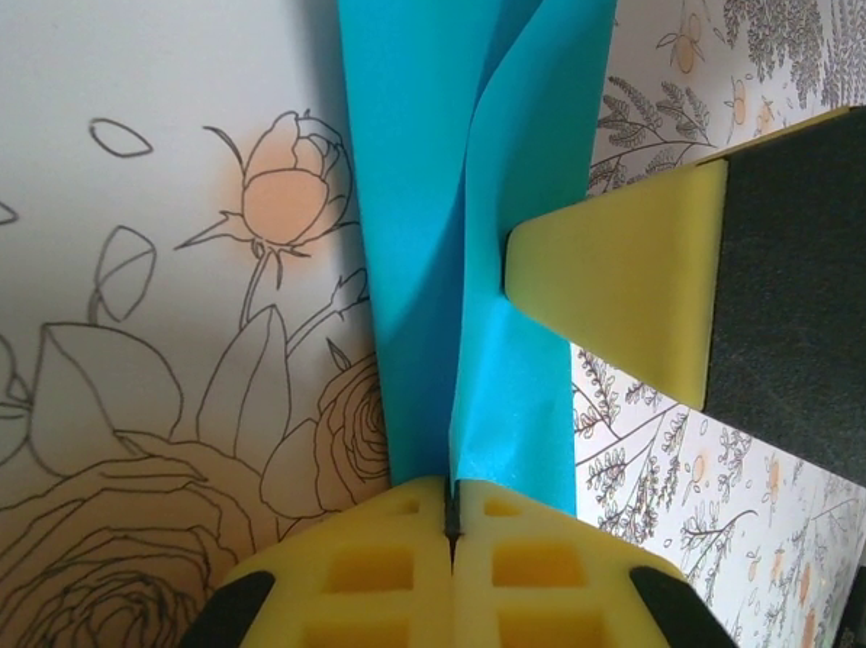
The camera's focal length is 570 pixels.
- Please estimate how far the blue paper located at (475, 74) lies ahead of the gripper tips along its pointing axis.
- 34 mm
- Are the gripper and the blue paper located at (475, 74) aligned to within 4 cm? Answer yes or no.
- no
